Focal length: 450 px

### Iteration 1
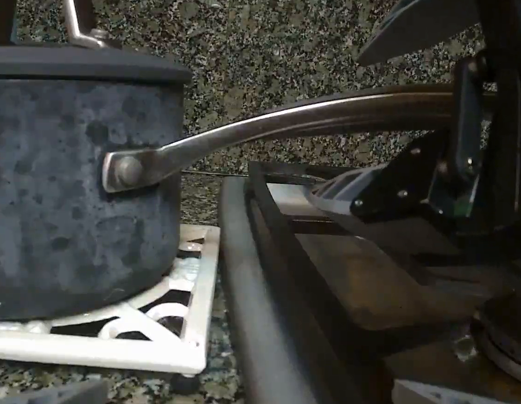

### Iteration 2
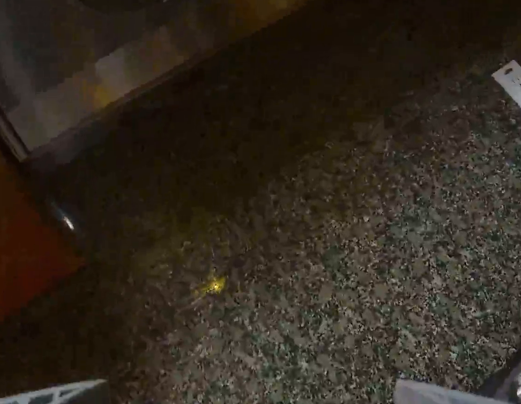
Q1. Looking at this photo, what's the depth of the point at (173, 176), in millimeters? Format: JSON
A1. {"estimate_mm": 640}

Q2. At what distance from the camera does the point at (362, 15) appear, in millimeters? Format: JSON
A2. {"estimate_mm": 792}

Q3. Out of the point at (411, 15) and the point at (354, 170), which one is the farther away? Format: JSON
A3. {"estimate": "point at (411, 15)"}

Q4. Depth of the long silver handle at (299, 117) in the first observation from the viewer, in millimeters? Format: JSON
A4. {"estimate_mm": 186}

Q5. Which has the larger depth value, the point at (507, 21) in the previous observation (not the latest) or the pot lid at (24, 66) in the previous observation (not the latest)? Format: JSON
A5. {"estimate": "pot lid at (24, 66) in the previous observation (not the latest)"}

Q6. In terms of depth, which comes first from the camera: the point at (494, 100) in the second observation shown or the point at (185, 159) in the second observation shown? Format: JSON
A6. {"estimate": "point at (185, 159) in the second observation shown"}

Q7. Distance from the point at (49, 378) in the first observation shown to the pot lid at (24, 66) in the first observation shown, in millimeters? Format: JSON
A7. {"estimate_mm": 120}

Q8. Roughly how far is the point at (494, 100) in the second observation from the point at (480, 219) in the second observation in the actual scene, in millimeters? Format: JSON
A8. {"estimate_mm": 226}

